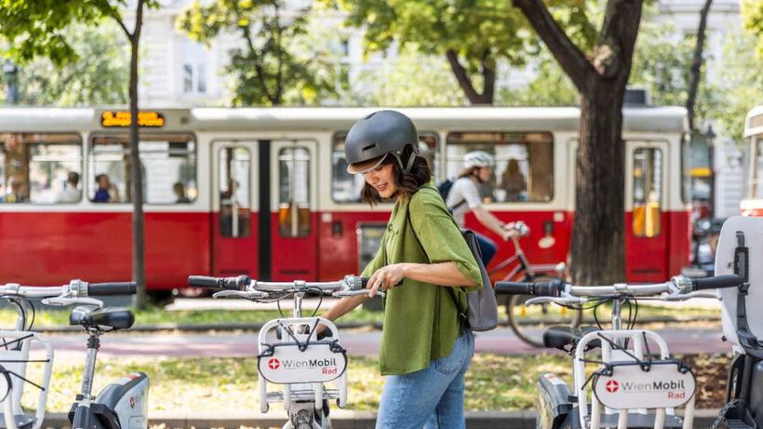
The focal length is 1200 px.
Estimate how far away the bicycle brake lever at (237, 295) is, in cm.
452.7
